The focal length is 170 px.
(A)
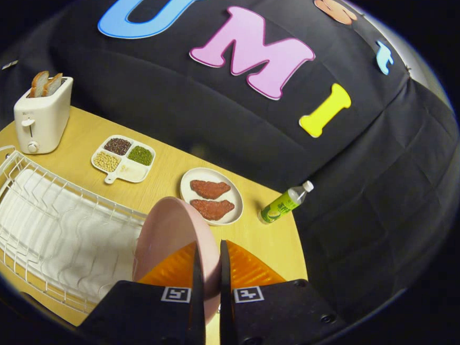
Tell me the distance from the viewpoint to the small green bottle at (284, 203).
47.0 centimetres
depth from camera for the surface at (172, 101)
49.8 centimetres
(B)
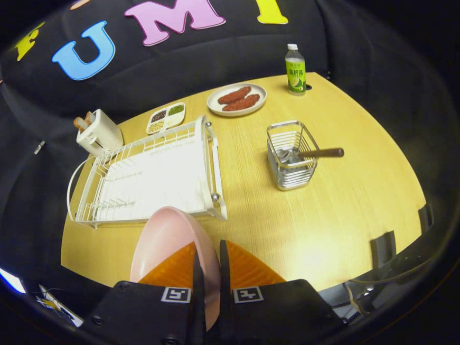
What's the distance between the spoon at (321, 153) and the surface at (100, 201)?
56.7 centimetres
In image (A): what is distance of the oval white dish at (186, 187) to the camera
44.2 centimetres
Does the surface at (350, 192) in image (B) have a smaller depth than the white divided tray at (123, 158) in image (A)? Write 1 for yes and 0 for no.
1
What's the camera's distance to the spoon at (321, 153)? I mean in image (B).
21.7 centimetres
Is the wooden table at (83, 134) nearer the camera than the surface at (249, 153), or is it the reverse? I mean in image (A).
the wooden table at (83, 134)
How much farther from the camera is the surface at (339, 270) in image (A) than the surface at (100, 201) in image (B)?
24.1 centimetres
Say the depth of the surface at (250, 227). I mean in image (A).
47.3 centimetres
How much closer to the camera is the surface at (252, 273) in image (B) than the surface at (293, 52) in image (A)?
32.3 centimetres
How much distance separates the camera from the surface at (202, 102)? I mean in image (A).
52.1 centimetres
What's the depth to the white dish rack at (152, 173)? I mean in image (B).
42.2 centimetres
